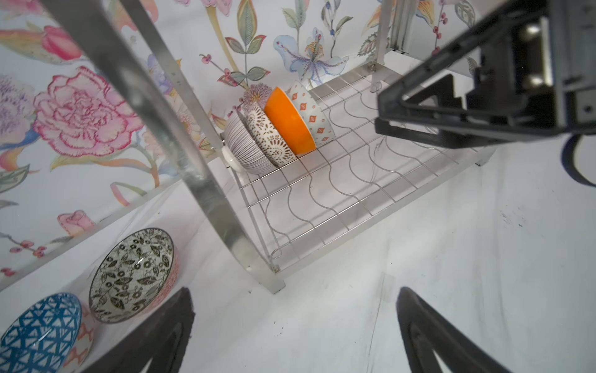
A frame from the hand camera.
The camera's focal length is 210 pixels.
fingertips to the round orange bowl located at (288,121): 0.2 in to the left; 0.9 in up; 10.1 in forward
estimated depth of the grey striped bowl located at (240,145): 12.0 in
left or right the grey striped bowl located at (240,145): Left
